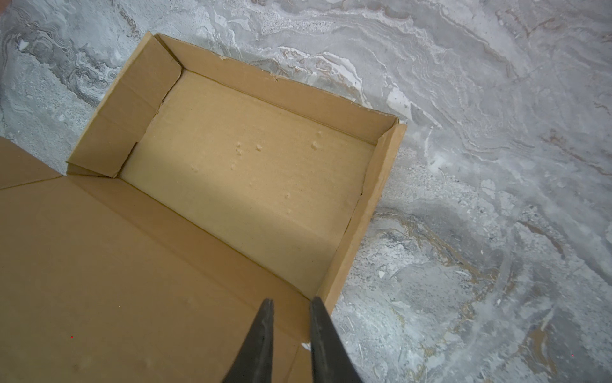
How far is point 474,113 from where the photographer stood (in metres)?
0.209

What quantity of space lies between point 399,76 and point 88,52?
0.441m

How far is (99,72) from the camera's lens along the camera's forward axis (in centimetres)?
31.1

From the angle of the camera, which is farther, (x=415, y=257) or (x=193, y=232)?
(x=193, y=232)

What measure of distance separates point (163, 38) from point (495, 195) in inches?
14.38

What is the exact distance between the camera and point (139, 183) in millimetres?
255

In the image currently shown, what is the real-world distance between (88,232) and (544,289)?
1.214 ft

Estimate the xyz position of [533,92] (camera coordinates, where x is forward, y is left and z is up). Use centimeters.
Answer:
(20.4, -23.1, 8.4)

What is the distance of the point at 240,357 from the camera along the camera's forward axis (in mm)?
63

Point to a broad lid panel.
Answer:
(116,265)

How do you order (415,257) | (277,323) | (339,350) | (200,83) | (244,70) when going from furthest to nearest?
(200,83), (244,70), (415,257), (277,323), (339,350)

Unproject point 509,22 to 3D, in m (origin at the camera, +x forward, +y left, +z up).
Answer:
(0.220, -0.226, 0.158)

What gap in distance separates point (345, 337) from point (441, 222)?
0.427 feet

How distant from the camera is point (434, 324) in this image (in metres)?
0.181

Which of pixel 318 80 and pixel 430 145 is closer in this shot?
pixel 430 145

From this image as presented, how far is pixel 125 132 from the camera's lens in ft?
0.826

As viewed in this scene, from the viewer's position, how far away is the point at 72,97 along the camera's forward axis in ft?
1.019

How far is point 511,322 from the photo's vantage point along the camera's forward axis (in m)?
0.173
